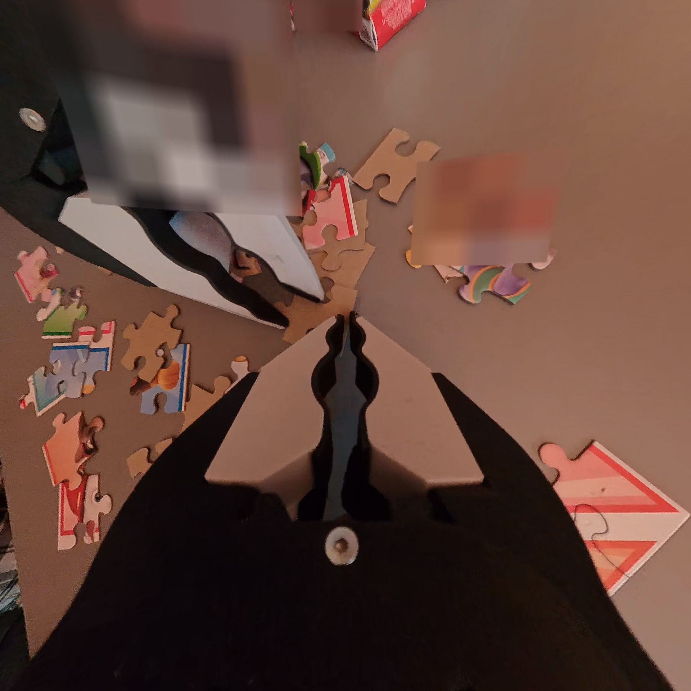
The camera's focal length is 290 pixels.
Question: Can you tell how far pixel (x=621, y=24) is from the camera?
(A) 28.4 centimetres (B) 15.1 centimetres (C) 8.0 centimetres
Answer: (B) 15.1 centimetres

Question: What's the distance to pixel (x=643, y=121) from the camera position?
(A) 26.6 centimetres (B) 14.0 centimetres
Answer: (B) 14.0 centimetres

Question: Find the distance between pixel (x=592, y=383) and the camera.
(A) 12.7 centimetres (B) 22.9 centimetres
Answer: (A) 12.7 centimetres

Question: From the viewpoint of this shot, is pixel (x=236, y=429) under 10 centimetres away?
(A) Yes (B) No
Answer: (A) Yes

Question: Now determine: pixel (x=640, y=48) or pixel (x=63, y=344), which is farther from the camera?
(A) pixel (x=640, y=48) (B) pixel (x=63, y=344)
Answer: (B) pixel (x=63, y=344)

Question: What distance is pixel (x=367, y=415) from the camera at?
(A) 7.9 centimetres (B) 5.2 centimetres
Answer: (A) 7.9 centimetres

